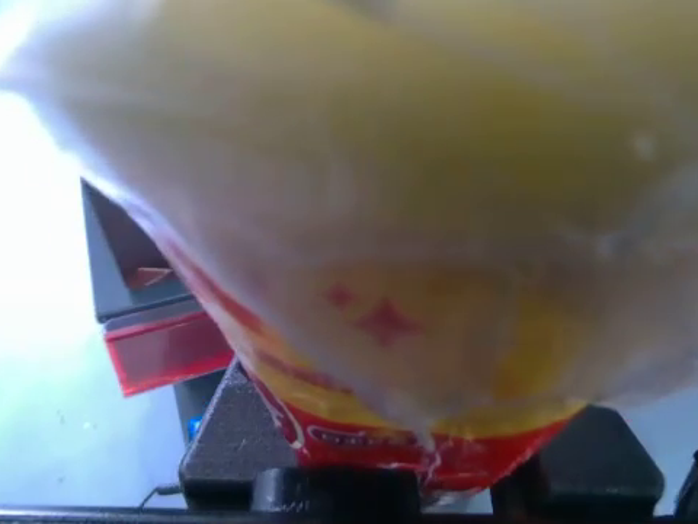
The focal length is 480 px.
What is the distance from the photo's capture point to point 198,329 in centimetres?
27.7

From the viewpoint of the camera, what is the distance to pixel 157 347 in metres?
0.270

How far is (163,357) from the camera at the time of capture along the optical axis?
0.272 m

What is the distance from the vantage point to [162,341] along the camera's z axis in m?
0.270

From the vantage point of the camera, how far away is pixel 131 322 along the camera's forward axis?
26.5 centimetres
